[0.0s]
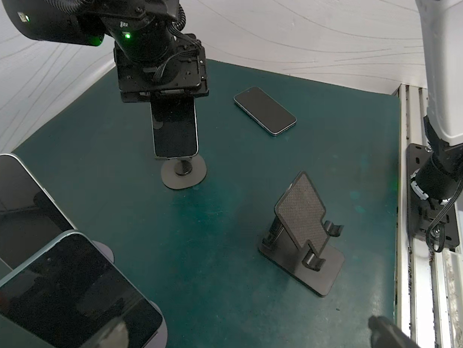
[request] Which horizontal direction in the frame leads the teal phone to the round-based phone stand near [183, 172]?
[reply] right
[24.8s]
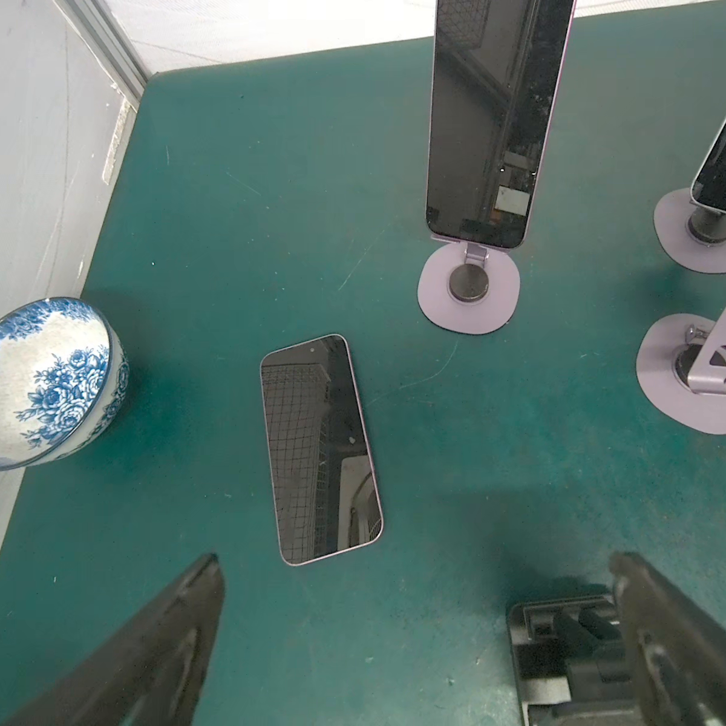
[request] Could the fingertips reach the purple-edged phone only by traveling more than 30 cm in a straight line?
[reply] no
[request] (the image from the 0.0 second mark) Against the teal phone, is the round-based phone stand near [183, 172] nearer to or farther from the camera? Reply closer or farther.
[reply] farther
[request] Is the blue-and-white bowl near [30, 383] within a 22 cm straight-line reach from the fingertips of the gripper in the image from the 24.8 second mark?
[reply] no
